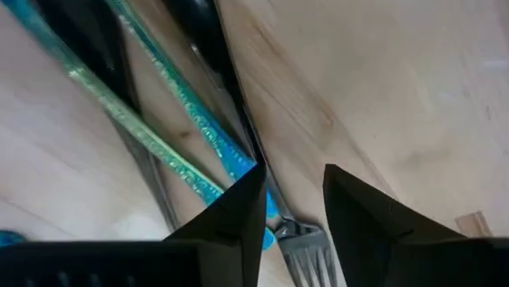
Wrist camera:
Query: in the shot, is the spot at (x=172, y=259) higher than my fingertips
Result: No.
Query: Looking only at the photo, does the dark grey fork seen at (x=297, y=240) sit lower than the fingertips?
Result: Yes.
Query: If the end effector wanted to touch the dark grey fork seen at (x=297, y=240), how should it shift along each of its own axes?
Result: 0.1 centimeters to the right, then 5.0 centimeters down, then 2.6 centimeters forward.
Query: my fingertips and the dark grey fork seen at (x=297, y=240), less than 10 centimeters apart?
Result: Yes.
